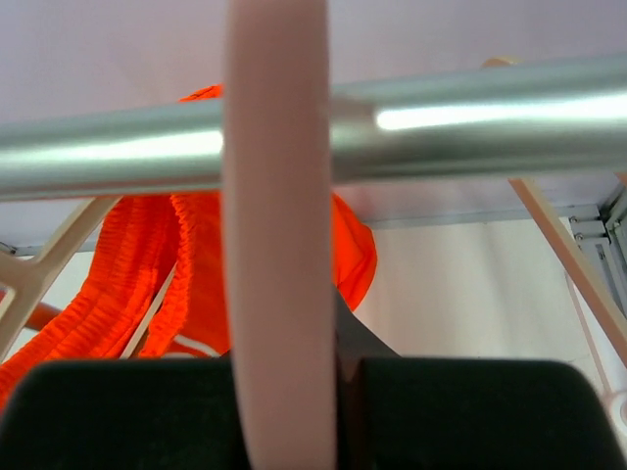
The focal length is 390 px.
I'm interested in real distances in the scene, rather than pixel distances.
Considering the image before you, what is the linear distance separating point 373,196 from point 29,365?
0.470 metres

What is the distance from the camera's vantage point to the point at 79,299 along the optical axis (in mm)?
276

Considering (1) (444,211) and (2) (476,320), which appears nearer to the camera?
(2) (476,320)

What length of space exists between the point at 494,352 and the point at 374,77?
1.280 feet

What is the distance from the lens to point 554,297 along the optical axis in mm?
536

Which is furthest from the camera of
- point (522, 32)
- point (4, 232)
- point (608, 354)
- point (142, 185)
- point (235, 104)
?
point (4, 232)

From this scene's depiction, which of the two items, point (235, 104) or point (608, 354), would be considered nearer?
point (235, 104)

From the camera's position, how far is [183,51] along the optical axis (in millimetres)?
383

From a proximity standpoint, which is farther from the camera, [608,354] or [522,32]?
[608,354]

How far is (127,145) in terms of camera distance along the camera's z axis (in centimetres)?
8.0

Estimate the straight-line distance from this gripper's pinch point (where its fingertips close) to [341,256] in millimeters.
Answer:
393

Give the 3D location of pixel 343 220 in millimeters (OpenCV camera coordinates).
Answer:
(38, -27, 569)

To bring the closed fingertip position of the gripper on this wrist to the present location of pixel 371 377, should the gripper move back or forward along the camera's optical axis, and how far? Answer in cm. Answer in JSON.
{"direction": "back", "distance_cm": 11.5}

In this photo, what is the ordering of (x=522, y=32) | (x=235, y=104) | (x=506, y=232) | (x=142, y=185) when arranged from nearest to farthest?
1. (x=235, y=104)
2. (x=142, y=185)
3. (x=522, y=32)
4. (x=506, y=232)

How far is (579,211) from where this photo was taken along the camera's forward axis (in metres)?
0.597

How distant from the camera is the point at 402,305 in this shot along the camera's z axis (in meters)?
0.581

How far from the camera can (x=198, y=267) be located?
267 millimetres

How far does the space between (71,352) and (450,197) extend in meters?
0.520

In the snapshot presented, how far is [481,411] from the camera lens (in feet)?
0.103

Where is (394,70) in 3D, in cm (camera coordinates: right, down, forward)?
(8.0, -17.5, 39.7)

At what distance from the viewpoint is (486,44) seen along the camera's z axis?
14.45 inches

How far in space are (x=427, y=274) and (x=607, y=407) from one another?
269 millimetres

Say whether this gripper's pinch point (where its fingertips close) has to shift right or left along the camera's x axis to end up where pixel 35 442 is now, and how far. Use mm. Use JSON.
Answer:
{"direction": "left", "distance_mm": 21}

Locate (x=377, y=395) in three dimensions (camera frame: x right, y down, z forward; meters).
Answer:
(0.005, 0.013, 0.033)

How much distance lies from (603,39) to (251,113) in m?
0.452

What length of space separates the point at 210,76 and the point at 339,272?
306mm

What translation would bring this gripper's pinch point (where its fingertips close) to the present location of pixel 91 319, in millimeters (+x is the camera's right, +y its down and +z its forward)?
(-161, 39, 125)
